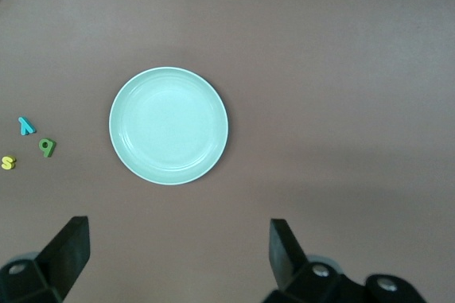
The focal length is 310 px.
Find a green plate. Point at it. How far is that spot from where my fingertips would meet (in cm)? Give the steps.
Where the fingertips would meet: pixel (182, 225), depth ≈ 16.4 cm
Green plate: pixel (167, 120), depth ≈ 52.9 cm
Ahead = object depth - fingertip depth = 52.9 - 16.4 = 36.5 cm
Right of the fingertips ≈ -4.9 cm
Down from the fingertips ≈ -4.8 cm
Straight-line distance = √(ahead² + right² + down²) = √(36.5² + (-4.9)² + (-4.8)²) = 37.1 cm
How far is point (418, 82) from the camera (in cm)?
49.7
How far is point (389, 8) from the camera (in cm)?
48.6
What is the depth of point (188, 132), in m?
0.529
